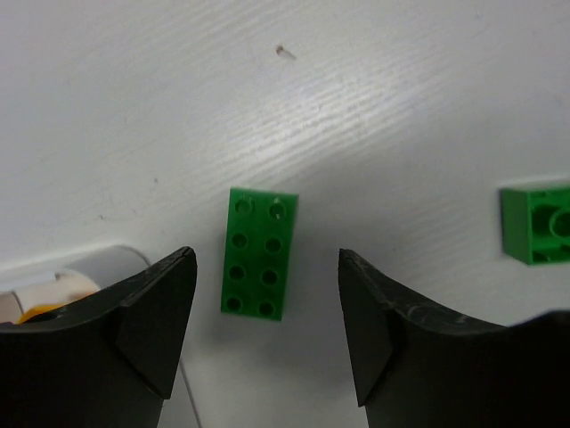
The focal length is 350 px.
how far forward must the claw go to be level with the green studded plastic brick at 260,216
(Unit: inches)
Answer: 0.9 in
